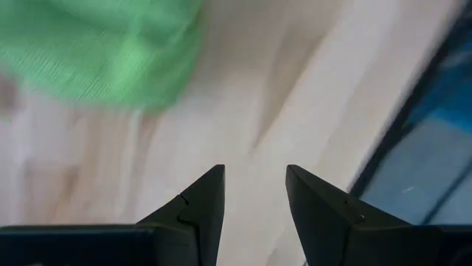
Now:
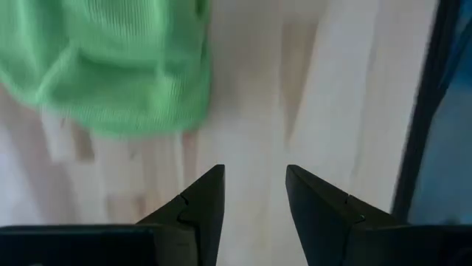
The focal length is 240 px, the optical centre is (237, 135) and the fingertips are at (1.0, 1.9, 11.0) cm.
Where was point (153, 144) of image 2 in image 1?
[103, 116]
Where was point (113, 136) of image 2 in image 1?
[51, 94]
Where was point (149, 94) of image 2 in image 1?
[110, 57]
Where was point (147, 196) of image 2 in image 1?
[83, 171]
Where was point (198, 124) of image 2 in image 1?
[162, 108]
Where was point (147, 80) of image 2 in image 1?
[112, 39]
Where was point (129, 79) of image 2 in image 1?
[89, 33]
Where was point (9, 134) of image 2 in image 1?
out of view
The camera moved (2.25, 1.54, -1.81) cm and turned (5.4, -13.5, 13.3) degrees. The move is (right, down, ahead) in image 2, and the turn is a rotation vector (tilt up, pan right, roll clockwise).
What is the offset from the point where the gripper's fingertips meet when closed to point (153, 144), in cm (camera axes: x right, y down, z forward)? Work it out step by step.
Match in image 1: (103, 116)
Lens distortion: small
Corrected for the turn = (103, 116) rotated by (-5.4, 13.5, -13.3) degrees = (171, 162)
Parallax in x = 171 - 153 = 18 px
Pixels from centre = 171 - 237 = -66 px
Depth = (focal length × move right - pixels from centre × move ahead) / parallax = (240 × 2.25 - (-66) × (-1.81)) / 18 = (540 - 119.46) / 18 = 420.54 / 18 = 23.4 cm
Right of the camera = (x - centre x) × depth / focal length = (153 - 237) × 23.4 / 240 = -8.2 cm
Down from the camera = (y - centre y) × depth / focal length = (144 - 135) × 23.4 / 240 = 0.9 cm
From the fingertips = (right, down, depth) - fingertips = (-8.2, 0.9, 23.4) - (1.0, 1.9, 11.0) = (-9.2, -1.0, 12.4) cm
Is that point where the fingertips would close? no
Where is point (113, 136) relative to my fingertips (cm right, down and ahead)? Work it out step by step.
Match in image 1: (51, 94)
Lens distortion: small
Corrected for the turn = (51, 94) rotated by (-5.4, 13.5, -13.3) degrees = (128, 153)
Parallax in y = 153 - 136 = 17 px
Pixels from centre = 153 - 135 = 18 px
Depth = (focal length × move down - pixels from centre × move ahead) / parallax = (240 × 1.54 - 18 × (-1.81)) / 17 = (369.6 - (-32.58)) / 17 = 402.18 / 17 = 23.7 cm
Right of the camera ≈ -12.4 cm
Down from the camera ≈ 0.1 cm
From the fingertips = (right, down, depth) - fingertips = (-12.4, 0.1, 23.7) - (1.0, 1.9, 11.0) = (-13.4, -1.8, 12.7) cm
Is that point where the fingertips would close? no
